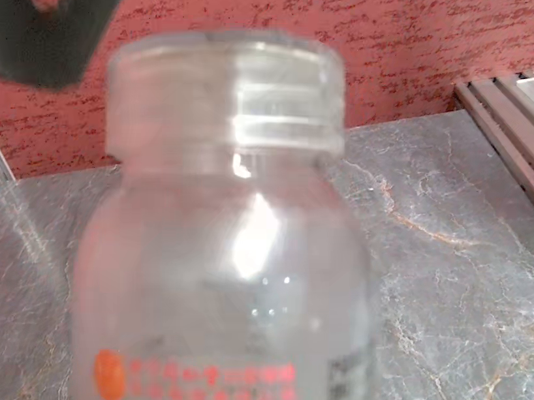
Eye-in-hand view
(1) What's the z-distance of the lid located at x=244, y=90 from the camera? Report lengths in centimeters. Digits only.
Solution: 5.9
(2) How long is the lid located at x=244, y=90, measured along its longest visible side? Report lengths in centimeters. Digits only.
Solution: 3.6
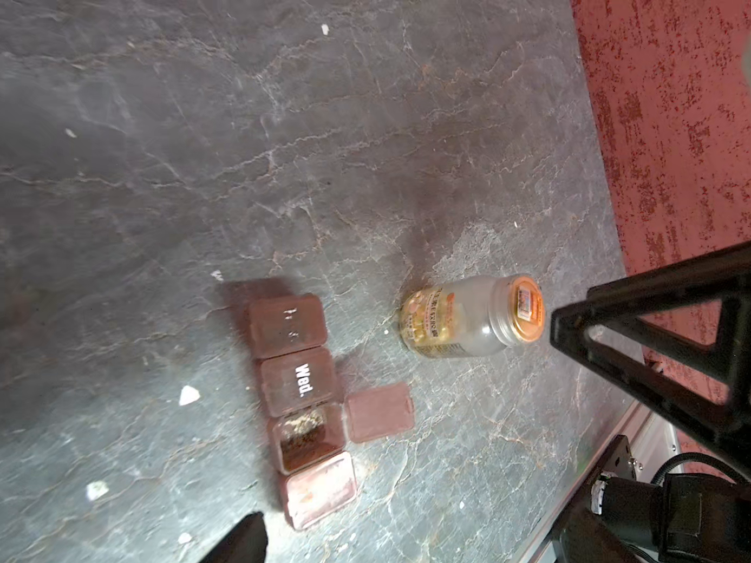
(3) What's the z-distance of the brown pill box located at x=285, y=321 from the camera? Report lengths in centimeters. Digits only.
Solution: 19.4
(4) How long is the brown pill box located at x=285, y=321, measured along its longest visible side? Report lengths in centimeters. Digits only.
Solution: 4.0
